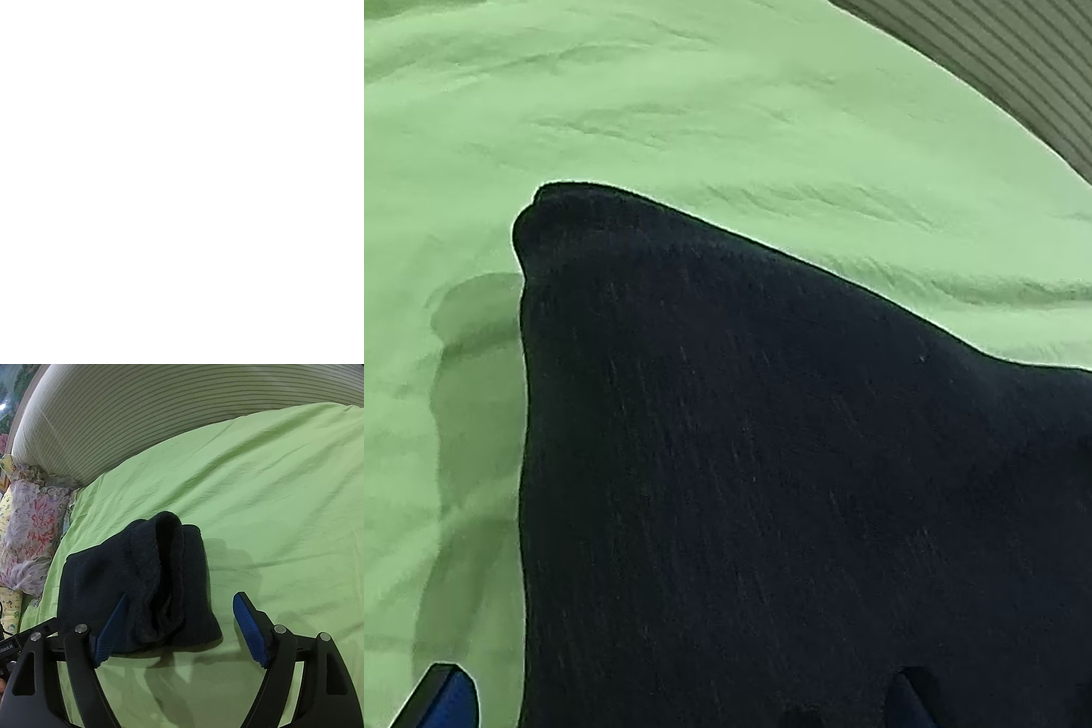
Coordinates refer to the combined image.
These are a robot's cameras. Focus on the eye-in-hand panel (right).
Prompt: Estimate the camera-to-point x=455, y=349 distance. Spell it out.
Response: seven inches

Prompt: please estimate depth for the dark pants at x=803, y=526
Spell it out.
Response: six inches

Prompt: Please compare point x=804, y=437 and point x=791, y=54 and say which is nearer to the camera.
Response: point x=804, y=437

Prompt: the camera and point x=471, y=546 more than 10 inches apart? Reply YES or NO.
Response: NO

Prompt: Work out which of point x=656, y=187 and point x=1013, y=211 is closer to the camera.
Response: point x=656, y=187

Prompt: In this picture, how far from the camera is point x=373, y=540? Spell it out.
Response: six inches

